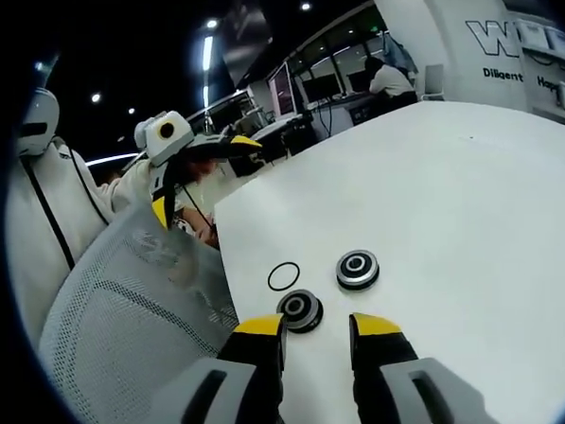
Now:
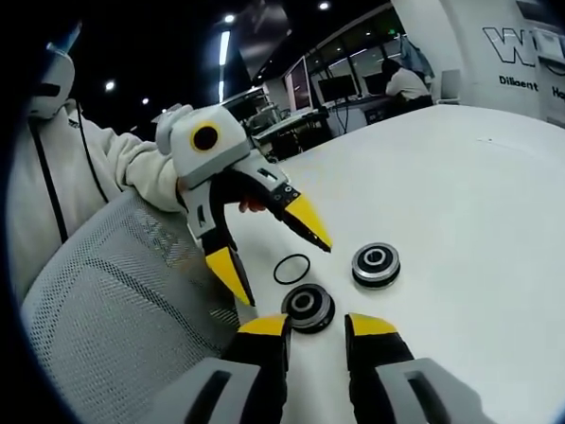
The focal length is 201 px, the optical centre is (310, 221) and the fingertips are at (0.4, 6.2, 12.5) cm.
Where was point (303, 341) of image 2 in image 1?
[297, 340]
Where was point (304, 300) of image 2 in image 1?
[295, 304]
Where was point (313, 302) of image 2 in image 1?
[303, 306]
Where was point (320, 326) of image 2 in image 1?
[311, 326]
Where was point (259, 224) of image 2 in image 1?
[252, 235]
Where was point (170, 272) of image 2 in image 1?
[172, 286]
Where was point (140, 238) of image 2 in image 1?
[142, 256]
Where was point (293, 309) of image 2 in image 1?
[287, 312]
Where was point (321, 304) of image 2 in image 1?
[310, 307]
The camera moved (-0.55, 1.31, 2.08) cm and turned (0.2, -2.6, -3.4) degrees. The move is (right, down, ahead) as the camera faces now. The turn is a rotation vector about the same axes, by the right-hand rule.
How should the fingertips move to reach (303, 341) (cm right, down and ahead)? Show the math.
In image 1: (297, 340)
Lens distortion: too large to triangulate
Depth by eye ~ 14.2 cm
Right of the camera ~ -0.6 cm
Down from the camera ~ 9.6 cm
From the fingertips = (right, down, depth) - fingertips = (-0.6, 9.6, 14.2) - (0.4, 6.2, 12.5) = (-1.0, 3.4, 1.7) cm
If I closed now, would that point be between the fingertips? no
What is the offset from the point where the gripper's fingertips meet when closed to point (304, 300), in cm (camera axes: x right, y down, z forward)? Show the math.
In image 1: (295, 304)
Lens distortion: small
Corrected for the turn = (295, 304) rotated by (-0.2, 2.6, 3.4) degrees = (299, 304)
Disparity in x = 299 - 304 = -5 px, too small to triangulate
Depth by eye ~ 15.3 cm
Right of the camera ~ -0.5 cm
Down from the camera ~ 6.3 cm
From the fingertips = (right, down, depth) - fingertips = (-0.5, 6.3, 15.3) - (0.4, 6.2, 12.5) = (-0.9, 0.1, 2.8) cm
If I closed now, would that point be between the fingertips? no
